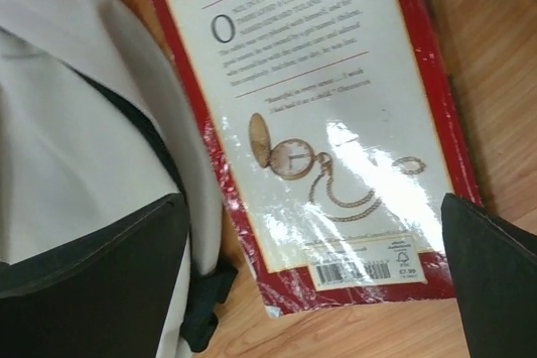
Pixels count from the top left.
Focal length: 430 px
If you stood in front of the camera looking at it, would the cream bag fabric at (25, 164) be on your right?

Yes

Which way, right or left, is the wrong direction to pan the camera to centre the cream bag fabric at (25, 164)?

Right

